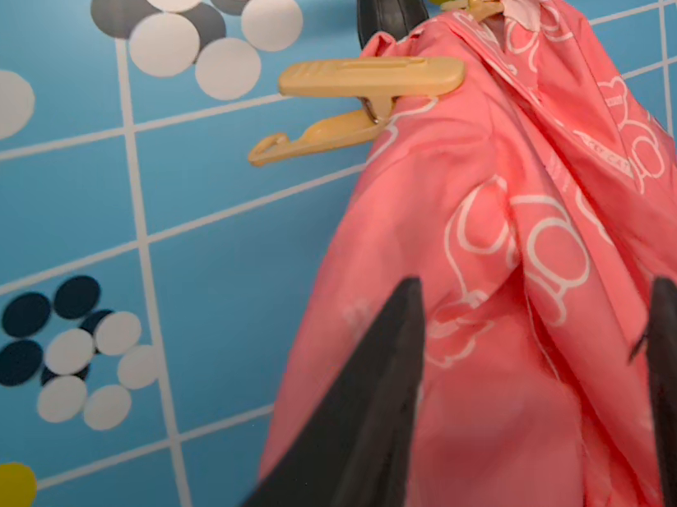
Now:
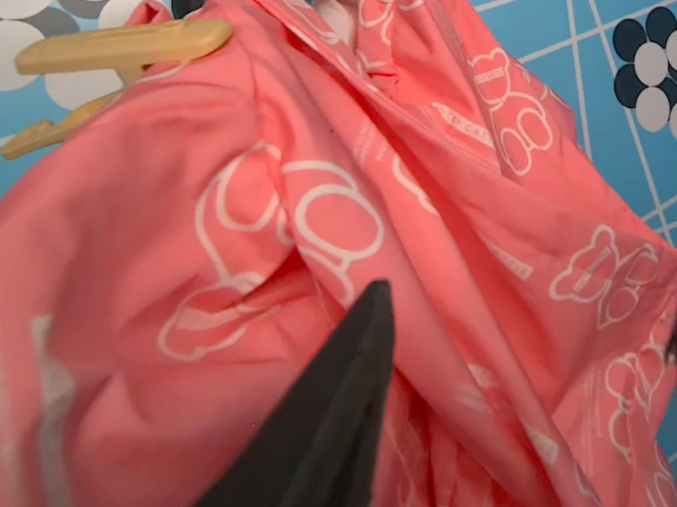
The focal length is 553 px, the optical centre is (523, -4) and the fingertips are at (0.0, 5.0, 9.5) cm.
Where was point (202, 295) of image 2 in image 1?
[447, 308]
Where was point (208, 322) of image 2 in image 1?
[440, 331]
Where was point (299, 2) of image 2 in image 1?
[480, 36]
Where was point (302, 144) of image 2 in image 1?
[531, 179]
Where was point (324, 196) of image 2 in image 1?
[548, 228]
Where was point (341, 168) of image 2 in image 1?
[557, 202]
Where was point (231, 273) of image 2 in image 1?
[468, 290]
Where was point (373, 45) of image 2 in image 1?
[523, 72]
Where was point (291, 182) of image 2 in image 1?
[521, 212]
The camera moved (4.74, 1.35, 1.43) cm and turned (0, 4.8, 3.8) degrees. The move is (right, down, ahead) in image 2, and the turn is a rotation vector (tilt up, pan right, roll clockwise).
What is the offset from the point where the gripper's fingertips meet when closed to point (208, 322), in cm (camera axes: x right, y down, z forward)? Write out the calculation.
Same point in image 1: (440, 331)
Lens distortion: small
Without the rotation = (440, 331) rotated by (0, -4.8, -3.8) degrees = (415, 342)
Shift in x = 415 − 208 = 207 px
Pixels from centre = 415 − 523 = -108 px
Depth = (focal length × move right − pixels from centre × move ahead) ÷ shift = (553 × 4.74 − (-108) × 1.43) ÷ 207 = (2621.22 − (-154.44)) ÷ 207 = 2775.66 ÷ 207 = 13.4 cm
Right of the camera ≈ -7.7 cm
Down from the camera ≈ 7.5 cm
From the fingertips = (right, down, depth) − fingertips = (-7.7, 7.5, 13.4) − (0.0, 5.0, 9.5) = (-7.7, 2.5, 3.9) cm
If I closed now, would that point be between the fingertips? no
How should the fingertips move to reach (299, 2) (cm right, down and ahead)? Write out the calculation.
Same point in image 1: (480, 36)
Lens distortion: small
Without the rotation = (480, 36) rotated by (0, -4.8, -3.8) degrees = (436, 41)
Shift in x = 436 − 299 = 137 px
Pixels from centre = 436 − 523 = -87 px
Depth = (focal length × move right − pixels from centre × move ahead) ÷ shift = (553 × 4.74 − (-87) × 1.43) ÷ 137 = (2621.22 − (-124.41)) ÷ 137 = 2745.63 ÷ 137 = 20.0 cm
Right of the camera = (x − centre x) × depth ÷ focal length = (299 − 523) × 20.0 ÷ 553 = -8.1 cm
Down from the camera = (y − centre y) × depth ÷ focal length = (2 − (-4)) × 20.0 ÷ 553 = 0.2 cm
From the fingertips = (right, down, depth) − fingertips = (-8.1, 0.2, 20.0) − (0.0, 5.0, 9.5) = (-8.1, -4.8, 10.5) cm
If I closed now, would that point be between the fingertips? no
